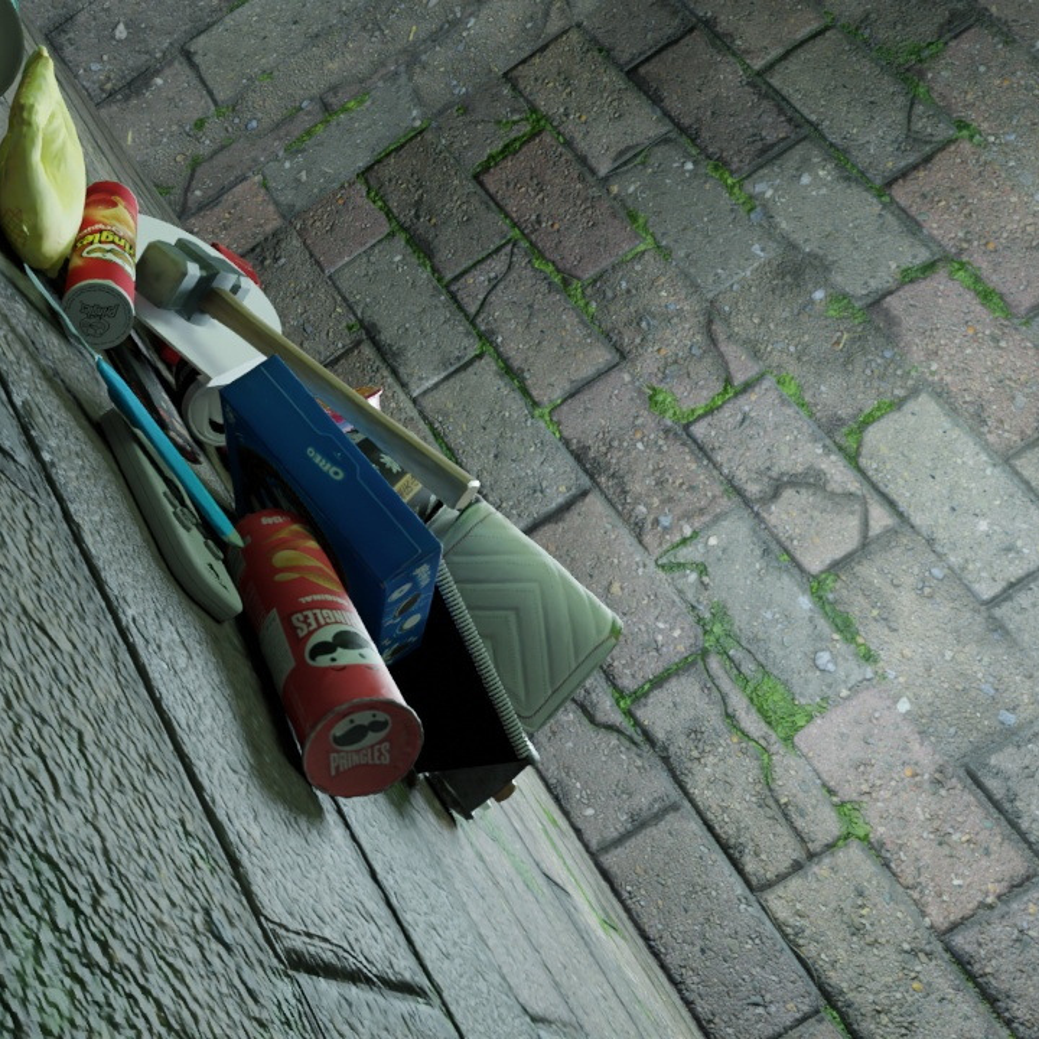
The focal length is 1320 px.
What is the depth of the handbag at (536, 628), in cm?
123.6
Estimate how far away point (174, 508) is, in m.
0.823
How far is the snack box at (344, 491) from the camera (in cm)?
103.5
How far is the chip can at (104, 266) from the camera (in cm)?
101.9
